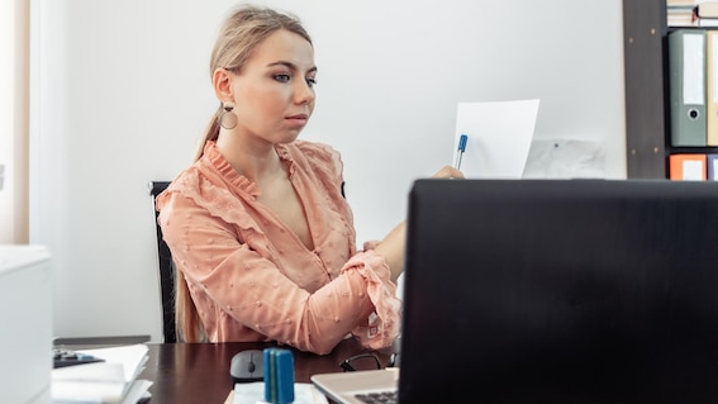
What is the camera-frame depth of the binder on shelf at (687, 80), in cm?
227.1
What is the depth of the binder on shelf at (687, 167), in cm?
229.1
